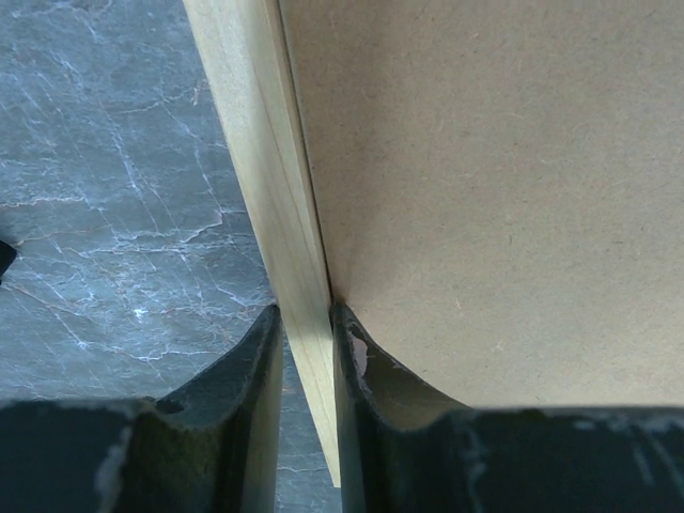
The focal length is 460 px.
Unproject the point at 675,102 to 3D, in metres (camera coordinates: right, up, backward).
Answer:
(0.075, 0.035, -0.108)

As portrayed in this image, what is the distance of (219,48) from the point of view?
9.4 cm

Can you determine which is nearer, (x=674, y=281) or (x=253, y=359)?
(x=253, y=359)

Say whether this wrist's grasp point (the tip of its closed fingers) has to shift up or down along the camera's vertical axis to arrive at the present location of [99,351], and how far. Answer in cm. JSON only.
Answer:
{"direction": "down", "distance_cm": 2.0}

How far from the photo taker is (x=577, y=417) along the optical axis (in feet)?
0.112

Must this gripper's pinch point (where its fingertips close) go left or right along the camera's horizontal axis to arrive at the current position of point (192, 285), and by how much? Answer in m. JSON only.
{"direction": "left", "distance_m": 0.040}

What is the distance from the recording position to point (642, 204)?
0.128 metres

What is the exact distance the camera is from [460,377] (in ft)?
0.609

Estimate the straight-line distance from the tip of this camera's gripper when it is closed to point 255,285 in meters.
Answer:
0.021

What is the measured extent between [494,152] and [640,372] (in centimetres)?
11.5

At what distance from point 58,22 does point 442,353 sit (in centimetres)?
15.5

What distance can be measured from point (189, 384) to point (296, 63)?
2.85 inches

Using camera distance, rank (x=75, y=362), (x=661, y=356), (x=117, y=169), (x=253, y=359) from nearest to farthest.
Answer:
(x=253, y=359), (x=117, y=169), (x=661, y=356), (x=75, y=362)

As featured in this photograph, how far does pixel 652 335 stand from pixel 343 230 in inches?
4.48

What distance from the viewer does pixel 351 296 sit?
6.15 inches

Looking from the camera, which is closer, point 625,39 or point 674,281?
point 625,39

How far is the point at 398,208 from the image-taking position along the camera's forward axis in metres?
0.131

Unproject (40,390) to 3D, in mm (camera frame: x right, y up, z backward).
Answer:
(-145, -65, -212)

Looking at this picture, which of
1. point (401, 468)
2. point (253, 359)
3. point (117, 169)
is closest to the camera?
point (401, 468)

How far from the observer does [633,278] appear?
0.479 feet

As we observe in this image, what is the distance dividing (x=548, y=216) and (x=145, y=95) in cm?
11.1

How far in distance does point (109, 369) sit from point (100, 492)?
19.0 cm

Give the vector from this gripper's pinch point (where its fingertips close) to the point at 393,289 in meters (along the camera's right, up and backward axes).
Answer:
(0.028, 0.008, -0.005)

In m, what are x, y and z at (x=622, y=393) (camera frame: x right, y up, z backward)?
(0.109, -0.053, -0.185)

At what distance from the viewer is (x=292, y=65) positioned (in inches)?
4.08

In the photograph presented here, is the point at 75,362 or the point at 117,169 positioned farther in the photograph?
the point at 75,362

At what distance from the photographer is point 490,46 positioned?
10.1 cm
